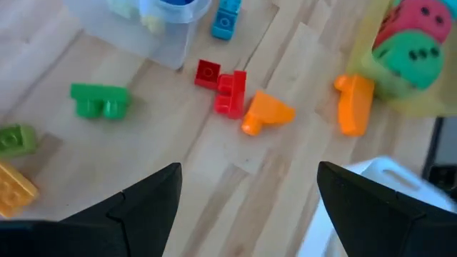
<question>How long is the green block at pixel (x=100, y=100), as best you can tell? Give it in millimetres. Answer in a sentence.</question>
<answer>The actual length of the green block at pixel (x=100, y=100) is close to 61 millimetres.</answer>
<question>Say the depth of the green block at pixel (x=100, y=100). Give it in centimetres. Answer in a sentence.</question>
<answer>Seen from the camera, the green block at pixel (x=100, y=100) lies at a depth of 28.1 centimetres.</answer>
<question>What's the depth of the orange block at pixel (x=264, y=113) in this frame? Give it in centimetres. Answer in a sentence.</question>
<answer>In camera coordinates, the orange block at pixel (x=264, y=113) has a depth of 32.3 centimetres.</answer>
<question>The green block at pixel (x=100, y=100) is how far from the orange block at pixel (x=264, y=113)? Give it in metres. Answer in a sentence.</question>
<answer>The straight-line distance between the orange block at pixel (x=264, y=113) and the green block at pixel (x=100, y=100) is 0.211 metres.</answer>
